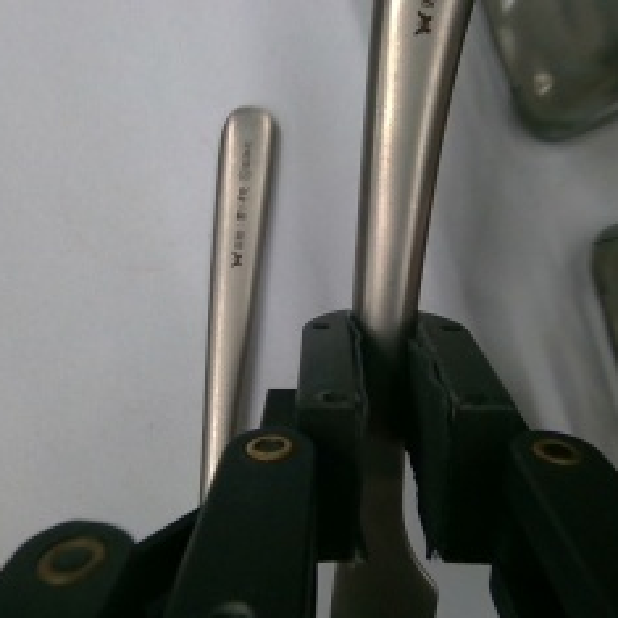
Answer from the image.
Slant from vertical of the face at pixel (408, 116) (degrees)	70
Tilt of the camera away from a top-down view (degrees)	1
